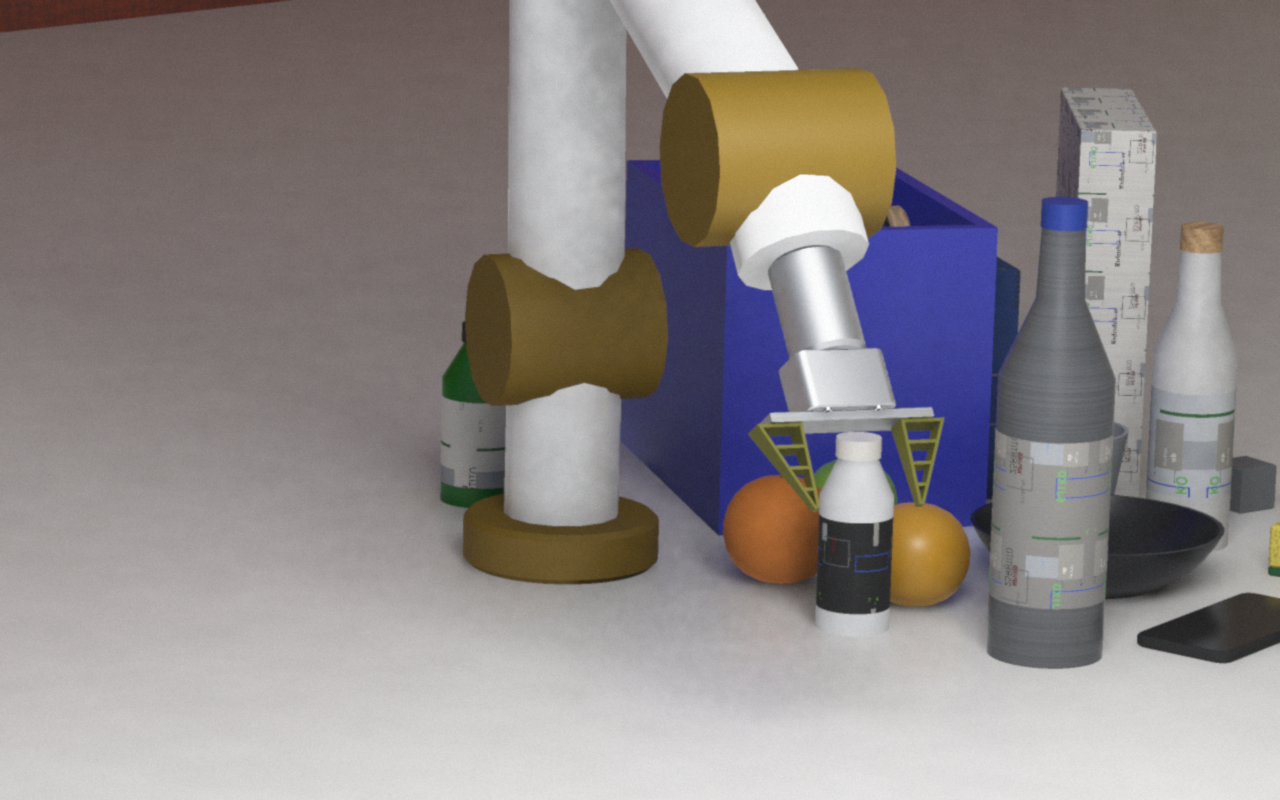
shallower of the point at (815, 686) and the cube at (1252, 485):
The point at (815, 686).
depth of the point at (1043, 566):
10.0 feet.
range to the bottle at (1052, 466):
10.0 feet.
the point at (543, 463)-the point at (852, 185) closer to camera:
The point at (852, 185).
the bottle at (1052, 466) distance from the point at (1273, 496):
1.7 feet.
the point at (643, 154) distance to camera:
16.2 feet.
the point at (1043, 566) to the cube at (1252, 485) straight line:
1.6 feet.
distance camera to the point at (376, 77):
17.8 feet.
